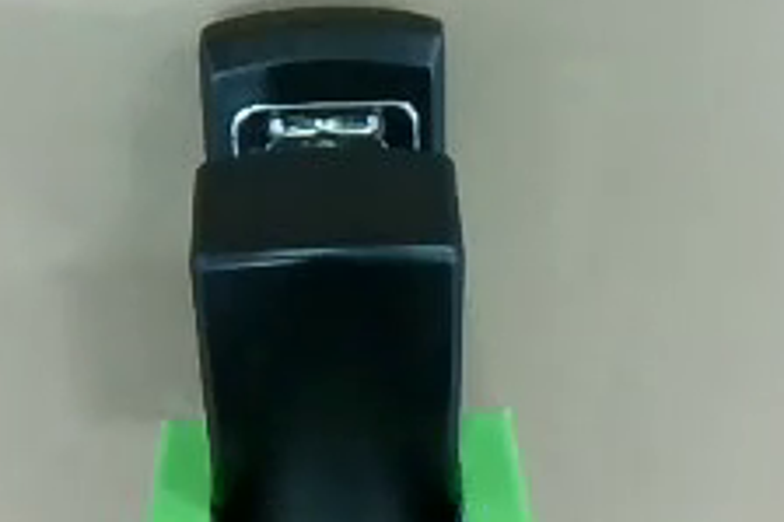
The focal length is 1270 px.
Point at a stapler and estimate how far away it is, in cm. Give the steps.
Pixel: (323, 324)
Edge pixels: (205, 416), (461, 408)
Size in the image = √((461 − 205)² + (416 − 408)²) = 256 px
True size ≈ 2.5 cm
Distance = focal length × true size ÷ size in the image = 1270 × 2.5 ÷ 256 = 12.4 cm
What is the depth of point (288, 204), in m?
0.120
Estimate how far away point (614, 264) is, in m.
0.185
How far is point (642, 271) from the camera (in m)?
0.185
